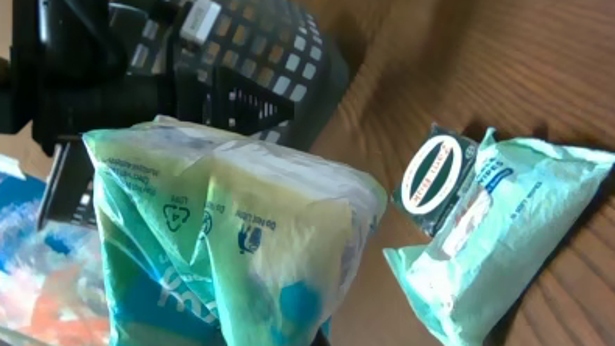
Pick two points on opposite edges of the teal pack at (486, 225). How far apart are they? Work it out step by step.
Actual size ≈ 11.4 cm
Endpoints: (419, 317), (548, 143)
Apparent size = √((548 - 419)² + (317 - 143)²) = 217 px
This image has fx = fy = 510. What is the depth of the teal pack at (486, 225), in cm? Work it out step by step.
Depth = focal length · actual size / apparent size = 510 · 11.4 / 217 = 26.8 cm
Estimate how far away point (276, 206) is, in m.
0.085
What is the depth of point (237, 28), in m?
0.556
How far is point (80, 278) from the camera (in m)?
1.176
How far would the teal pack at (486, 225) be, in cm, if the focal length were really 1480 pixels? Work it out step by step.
Depth = focal length · actual size / apparent size = 1480 · 11.4 / 217 = 77.8 cm
